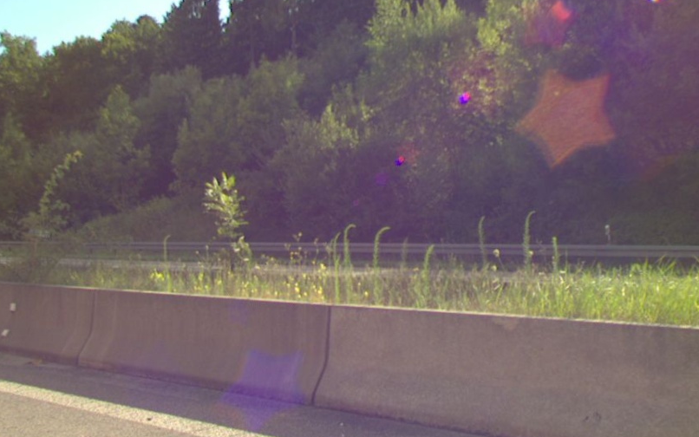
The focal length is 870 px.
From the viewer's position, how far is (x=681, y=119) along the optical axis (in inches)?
1080

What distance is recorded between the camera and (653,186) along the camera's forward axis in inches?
1152

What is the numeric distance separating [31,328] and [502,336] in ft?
21.2

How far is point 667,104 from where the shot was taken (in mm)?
25796

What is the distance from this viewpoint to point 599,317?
20.3 ft

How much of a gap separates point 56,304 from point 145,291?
4.80ft

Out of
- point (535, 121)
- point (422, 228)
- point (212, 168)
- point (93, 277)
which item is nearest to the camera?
point (93, 277)

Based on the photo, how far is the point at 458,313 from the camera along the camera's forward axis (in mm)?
6586

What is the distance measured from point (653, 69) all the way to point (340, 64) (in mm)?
26927

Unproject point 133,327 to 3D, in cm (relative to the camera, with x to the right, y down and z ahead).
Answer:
(-227, 111, 900)

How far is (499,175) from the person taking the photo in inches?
1285

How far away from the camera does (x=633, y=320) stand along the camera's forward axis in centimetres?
582

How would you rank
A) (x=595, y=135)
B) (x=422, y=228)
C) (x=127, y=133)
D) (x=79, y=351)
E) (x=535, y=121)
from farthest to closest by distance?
(x=127, y=133) → (x=422, y=228) → (x=535, y=121) → (x=595, y=135) → (x=79, y=351)

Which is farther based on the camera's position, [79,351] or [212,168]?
[212,168]

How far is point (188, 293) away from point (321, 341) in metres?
2.18

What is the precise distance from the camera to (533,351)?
6153mm

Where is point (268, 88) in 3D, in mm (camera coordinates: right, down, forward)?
(-3856, -5982, 40650)

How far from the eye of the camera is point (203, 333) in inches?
329

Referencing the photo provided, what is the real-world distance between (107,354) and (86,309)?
735mm

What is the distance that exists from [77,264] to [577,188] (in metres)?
22.0

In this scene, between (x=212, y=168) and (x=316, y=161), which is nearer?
(x=316, y=161)

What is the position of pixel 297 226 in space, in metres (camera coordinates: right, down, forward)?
(-2.17, 0.32, 35.78)

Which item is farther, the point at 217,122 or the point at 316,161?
the point at 217,122
